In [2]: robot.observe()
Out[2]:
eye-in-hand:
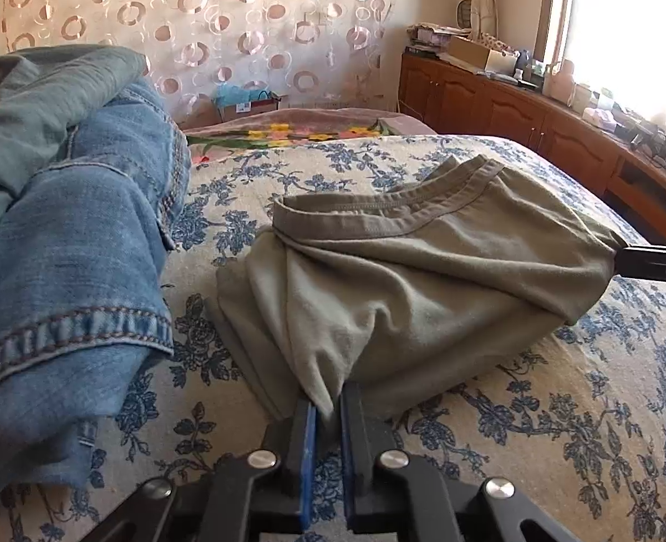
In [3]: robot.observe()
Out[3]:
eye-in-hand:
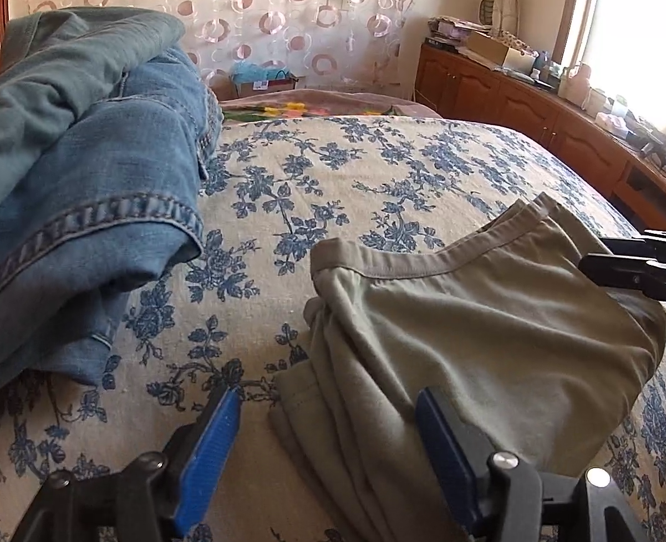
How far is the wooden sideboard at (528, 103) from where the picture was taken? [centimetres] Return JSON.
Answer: {"result_cm": 128.0}
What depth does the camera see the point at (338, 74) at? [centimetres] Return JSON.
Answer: {"result_cm": 184.9}
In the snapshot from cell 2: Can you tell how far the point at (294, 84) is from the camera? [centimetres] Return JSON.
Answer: {"result_cm": 181.0}
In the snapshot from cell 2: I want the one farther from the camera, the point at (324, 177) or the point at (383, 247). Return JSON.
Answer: {"result": "point at (324, 177)"}
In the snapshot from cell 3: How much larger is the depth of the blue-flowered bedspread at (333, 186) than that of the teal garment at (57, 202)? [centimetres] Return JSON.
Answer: {"result_cm": 17.8}
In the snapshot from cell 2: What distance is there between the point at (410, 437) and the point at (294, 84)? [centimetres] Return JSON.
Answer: {"result_cm": 207.3}
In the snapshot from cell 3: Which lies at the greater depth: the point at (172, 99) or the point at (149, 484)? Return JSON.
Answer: {"result": "point at (172, 99)"}
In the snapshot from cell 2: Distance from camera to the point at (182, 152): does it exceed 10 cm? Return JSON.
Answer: {"result": true}
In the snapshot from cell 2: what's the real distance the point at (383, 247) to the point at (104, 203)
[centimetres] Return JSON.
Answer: {"result_cm": 11.6}
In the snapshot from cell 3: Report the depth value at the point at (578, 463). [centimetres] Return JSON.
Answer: {"result_cm": 9.3}
